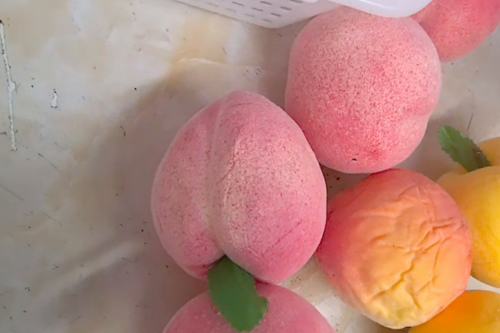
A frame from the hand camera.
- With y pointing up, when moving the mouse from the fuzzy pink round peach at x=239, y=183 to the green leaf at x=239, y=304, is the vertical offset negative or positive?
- negative
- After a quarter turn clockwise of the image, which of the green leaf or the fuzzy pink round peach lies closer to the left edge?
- the green leaf
